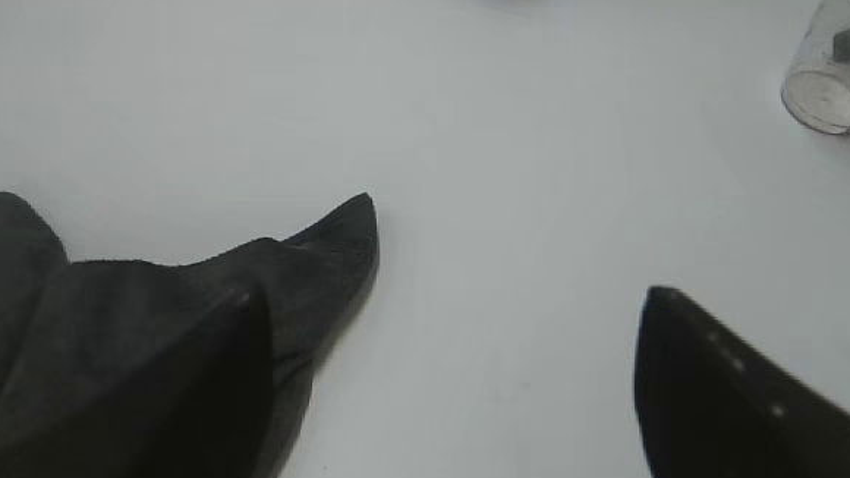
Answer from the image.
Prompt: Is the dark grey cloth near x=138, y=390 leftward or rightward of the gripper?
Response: Left.

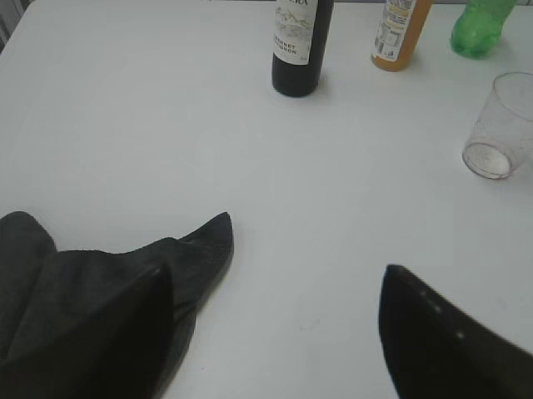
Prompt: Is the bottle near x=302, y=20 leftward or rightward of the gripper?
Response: Right.

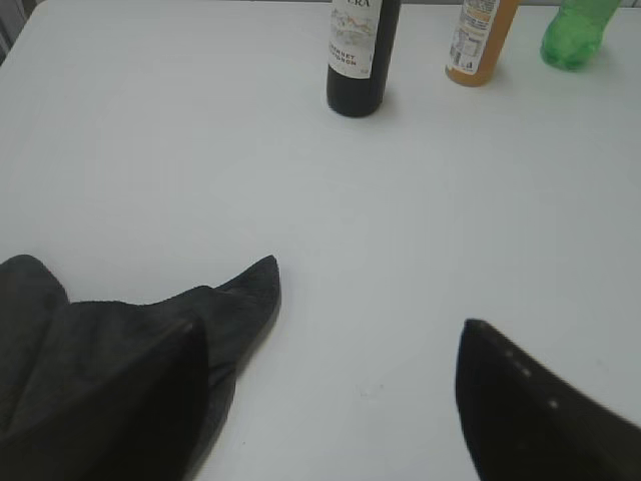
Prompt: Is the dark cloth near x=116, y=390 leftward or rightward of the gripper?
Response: Left.

